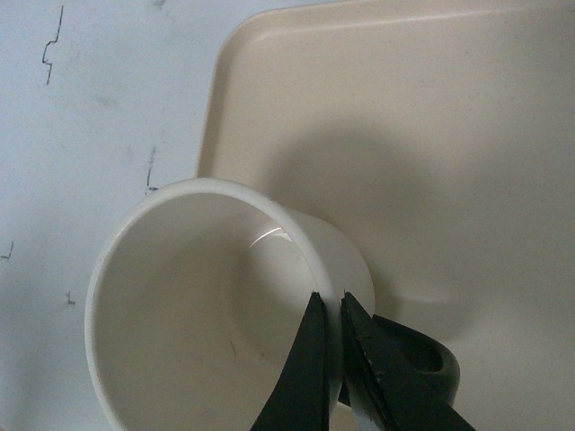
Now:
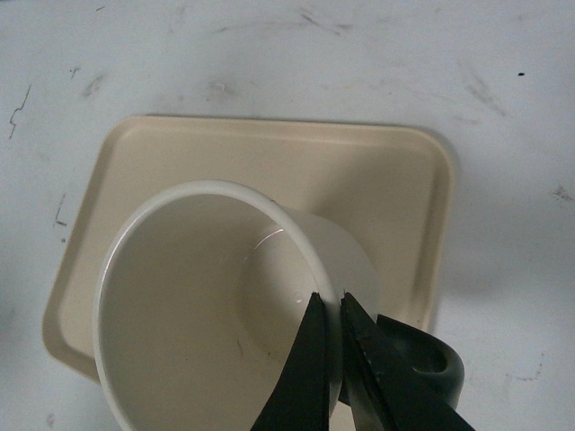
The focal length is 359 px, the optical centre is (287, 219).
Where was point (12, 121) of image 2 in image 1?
[45, 60]
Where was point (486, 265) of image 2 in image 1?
out of view
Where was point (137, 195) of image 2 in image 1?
[291, 134]
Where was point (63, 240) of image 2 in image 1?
hidden
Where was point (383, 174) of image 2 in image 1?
out of view
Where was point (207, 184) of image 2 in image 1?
moved
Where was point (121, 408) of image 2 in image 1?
moved
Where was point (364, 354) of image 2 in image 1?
on the gripper
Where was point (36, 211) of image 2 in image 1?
[112, 178]
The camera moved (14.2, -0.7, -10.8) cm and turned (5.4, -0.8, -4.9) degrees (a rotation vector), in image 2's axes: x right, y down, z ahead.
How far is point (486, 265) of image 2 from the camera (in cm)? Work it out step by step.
Same point in image 1: out of view, so can't triangulate
Estimated depth ≈ 20.1 cm
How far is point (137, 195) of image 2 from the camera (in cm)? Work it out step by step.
Same point in image 1: (291, 134)
Lens distortion: small
Corrected for the turn = (291, 134) rotated by (-5.4, 0.8, 4.9) degrees = (302, 170)
Parallax in x = 302 - 137 = 165 px
Pixels from centre = 302 - 287 = 15 px
Depth = (focal length * move right - pixels from centre * move ahead) / parallax = (359 * 14.2 - 15 * (-10.8)) / 165 = (5097.8 - (-162)) / 165 = 5259.8 / 165 = 31.9 cm
